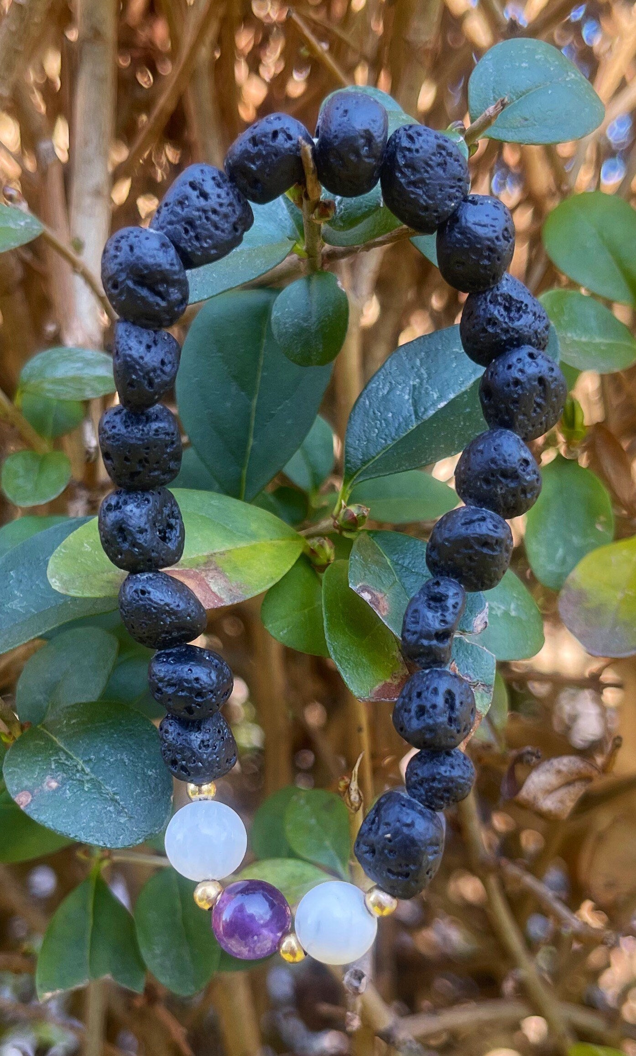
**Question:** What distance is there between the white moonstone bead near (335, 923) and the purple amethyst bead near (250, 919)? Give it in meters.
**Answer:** 0.009

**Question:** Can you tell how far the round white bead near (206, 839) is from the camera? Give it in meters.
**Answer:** 0.106

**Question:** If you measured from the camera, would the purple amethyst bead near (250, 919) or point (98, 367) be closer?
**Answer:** purple amethyst bead near (250, 919)

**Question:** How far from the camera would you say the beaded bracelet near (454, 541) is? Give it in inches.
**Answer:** 4.0

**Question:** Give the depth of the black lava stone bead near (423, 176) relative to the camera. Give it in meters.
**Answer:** 0.099

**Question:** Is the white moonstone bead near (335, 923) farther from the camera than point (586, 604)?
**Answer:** no

